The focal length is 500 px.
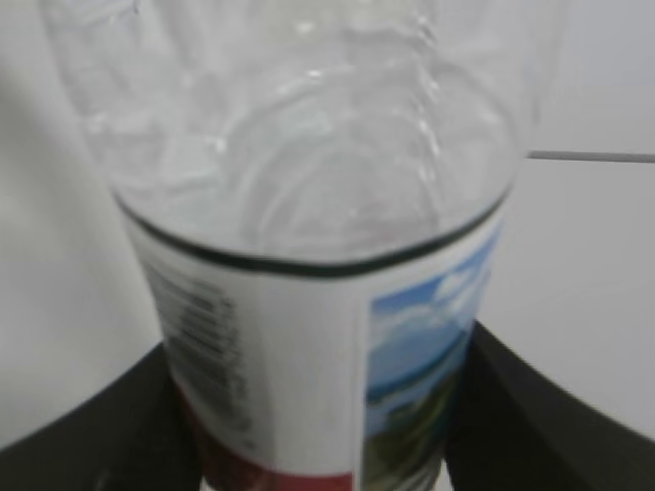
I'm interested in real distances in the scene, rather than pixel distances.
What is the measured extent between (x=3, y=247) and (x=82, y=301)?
4.5cm

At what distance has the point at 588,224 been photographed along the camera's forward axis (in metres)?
0.30

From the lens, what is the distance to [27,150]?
203 mm

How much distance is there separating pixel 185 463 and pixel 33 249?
15.8cm

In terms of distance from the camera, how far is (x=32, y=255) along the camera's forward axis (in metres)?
0.21

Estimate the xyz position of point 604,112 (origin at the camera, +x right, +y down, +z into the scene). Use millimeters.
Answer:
(172, -72, 318)

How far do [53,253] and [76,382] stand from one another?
0.06 meters

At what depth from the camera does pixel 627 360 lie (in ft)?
0.88

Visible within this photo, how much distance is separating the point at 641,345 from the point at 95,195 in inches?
11.37

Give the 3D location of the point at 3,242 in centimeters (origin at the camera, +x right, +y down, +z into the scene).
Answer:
(-12.6, 0.6, 19.6)

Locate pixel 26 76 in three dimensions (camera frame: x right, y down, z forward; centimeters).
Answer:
(-12.1, -6.0, 20.2)

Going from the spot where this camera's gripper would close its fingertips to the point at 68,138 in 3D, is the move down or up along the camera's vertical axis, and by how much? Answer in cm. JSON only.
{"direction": "up", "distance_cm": 6.4}

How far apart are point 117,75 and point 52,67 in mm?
29

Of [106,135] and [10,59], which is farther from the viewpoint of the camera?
[106,135]

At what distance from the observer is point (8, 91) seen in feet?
0.64

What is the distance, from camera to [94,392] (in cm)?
23.8

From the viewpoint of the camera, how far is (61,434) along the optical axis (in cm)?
6.8

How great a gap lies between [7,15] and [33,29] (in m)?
0.01

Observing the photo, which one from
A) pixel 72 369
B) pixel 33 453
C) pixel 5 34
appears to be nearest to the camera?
pixel 33 453

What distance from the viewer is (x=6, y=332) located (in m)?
0.20

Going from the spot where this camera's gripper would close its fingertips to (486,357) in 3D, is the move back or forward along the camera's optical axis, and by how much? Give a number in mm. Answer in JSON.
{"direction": "back", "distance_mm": 31}

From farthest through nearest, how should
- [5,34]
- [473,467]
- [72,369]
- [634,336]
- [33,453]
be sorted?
[634,336] > [72,369] > [5,34] > [473,467] > [33,453]

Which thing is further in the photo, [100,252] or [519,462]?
[100,252]

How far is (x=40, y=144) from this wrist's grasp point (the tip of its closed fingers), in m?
0.16

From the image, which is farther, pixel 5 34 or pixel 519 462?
pixel 5 34

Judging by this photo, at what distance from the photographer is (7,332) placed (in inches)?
7.83

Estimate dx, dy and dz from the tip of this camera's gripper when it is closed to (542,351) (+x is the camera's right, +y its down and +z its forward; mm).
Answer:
(119, 44, 159)
